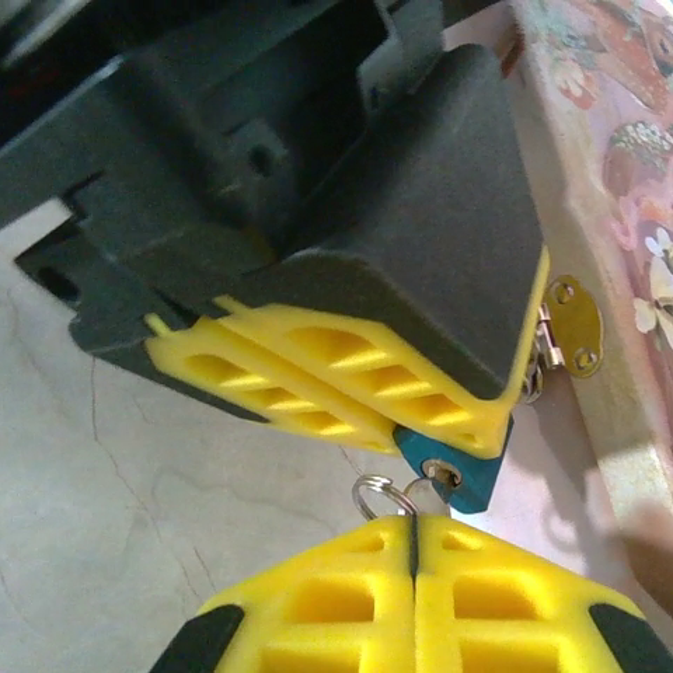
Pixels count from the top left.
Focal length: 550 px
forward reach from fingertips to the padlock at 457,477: 1.5 cm.
